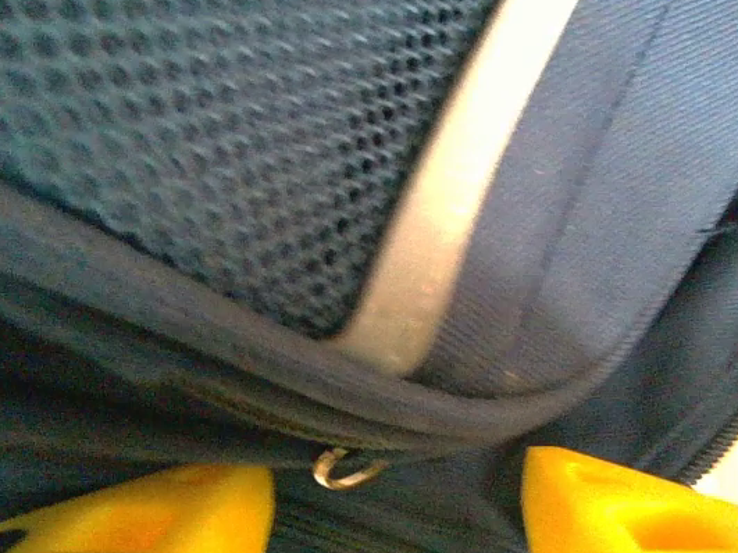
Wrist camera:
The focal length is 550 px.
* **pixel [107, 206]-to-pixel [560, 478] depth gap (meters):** 0.021
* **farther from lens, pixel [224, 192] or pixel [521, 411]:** pixel [521, 411]
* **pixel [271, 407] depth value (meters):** 0.068
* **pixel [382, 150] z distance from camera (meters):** 0.068
